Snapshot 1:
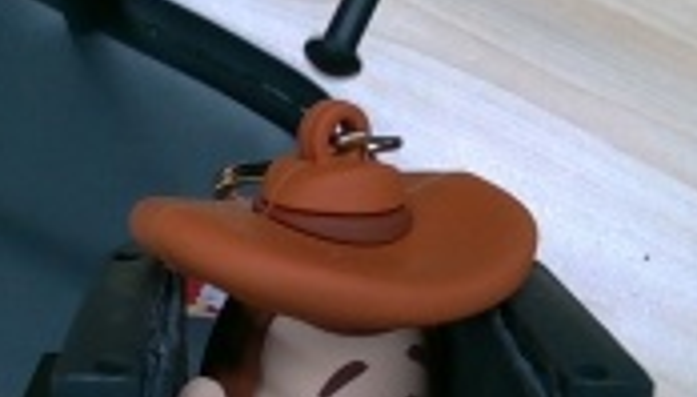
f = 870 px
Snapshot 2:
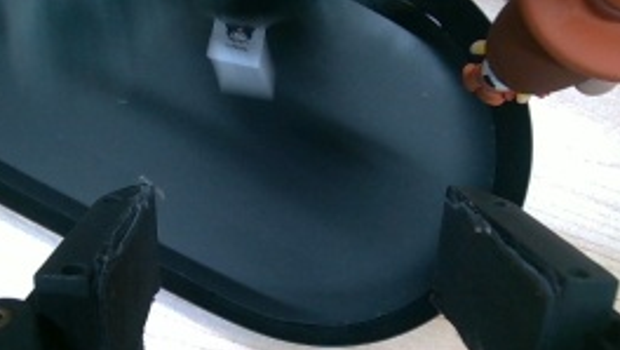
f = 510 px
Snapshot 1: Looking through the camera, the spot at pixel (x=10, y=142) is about 29.9 cm away.
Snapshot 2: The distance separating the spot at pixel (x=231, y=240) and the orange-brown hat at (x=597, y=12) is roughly 15.0 cm.
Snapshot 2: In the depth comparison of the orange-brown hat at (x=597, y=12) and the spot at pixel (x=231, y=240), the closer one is the orange-brown hat at (x=597, y=12).
